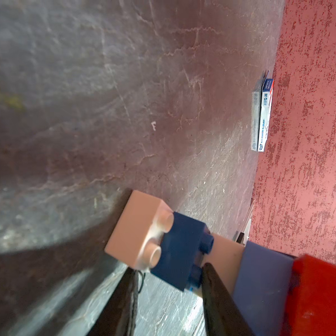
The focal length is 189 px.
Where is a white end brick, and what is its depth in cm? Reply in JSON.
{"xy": [135, 232], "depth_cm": 9.0}
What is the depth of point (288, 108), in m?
0.610
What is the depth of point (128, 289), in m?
0.077
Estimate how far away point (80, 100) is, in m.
0.070
